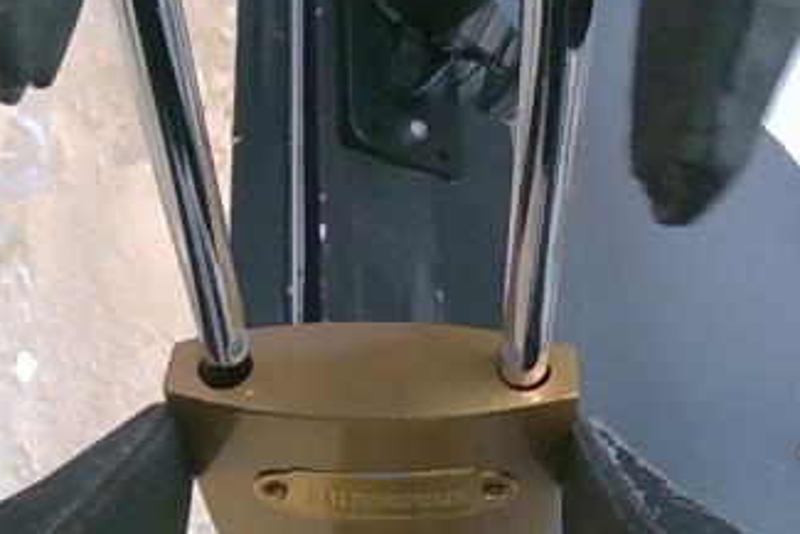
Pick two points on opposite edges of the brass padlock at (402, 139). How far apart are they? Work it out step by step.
True span ≈ 4.5 cm
Endpoints: (148, 139), (572, 139)
Span in the image = 572 - 148 = 424 px
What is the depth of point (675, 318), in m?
0.560
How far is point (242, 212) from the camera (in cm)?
37.8
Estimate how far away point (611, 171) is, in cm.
56.9
